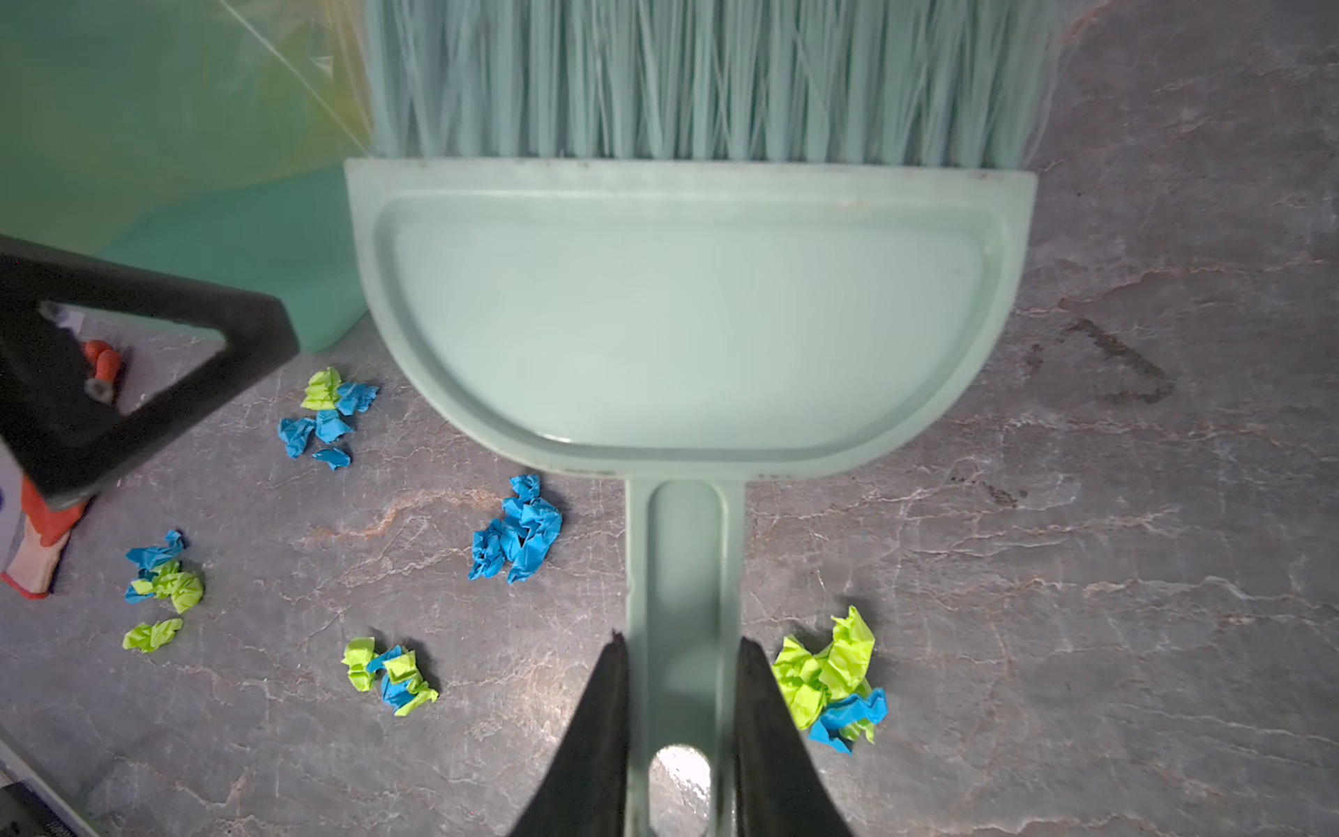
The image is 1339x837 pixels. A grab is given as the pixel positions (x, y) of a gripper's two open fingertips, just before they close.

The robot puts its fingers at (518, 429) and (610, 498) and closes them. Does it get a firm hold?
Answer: No

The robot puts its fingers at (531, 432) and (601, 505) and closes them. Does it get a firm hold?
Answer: No

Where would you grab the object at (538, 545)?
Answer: [[487, 504], [557, 575]]

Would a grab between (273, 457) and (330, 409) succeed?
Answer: No

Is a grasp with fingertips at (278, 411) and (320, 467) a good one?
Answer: Yes

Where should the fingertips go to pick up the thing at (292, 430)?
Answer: [[301, 392], [304, 484]]

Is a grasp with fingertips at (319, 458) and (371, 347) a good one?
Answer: No

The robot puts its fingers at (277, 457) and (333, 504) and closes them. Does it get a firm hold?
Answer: No

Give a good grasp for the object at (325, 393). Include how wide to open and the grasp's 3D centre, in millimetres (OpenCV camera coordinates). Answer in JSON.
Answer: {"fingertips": [[310, 370], [376, 431]], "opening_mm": 89, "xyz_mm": [-242, -3, 337]}

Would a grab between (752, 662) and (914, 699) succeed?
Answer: Yes

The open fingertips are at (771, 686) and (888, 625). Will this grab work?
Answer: Yes

